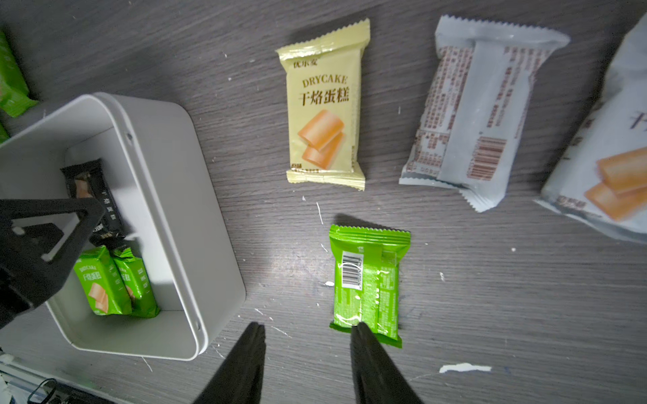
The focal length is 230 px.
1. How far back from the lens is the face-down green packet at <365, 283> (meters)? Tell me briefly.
0.160 m.
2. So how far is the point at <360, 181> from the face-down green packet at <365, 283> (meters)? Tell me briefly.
The distance is about 0.068 m.
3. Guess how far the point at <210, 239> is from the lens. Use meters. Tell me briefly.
Estimated at 0.181 m.
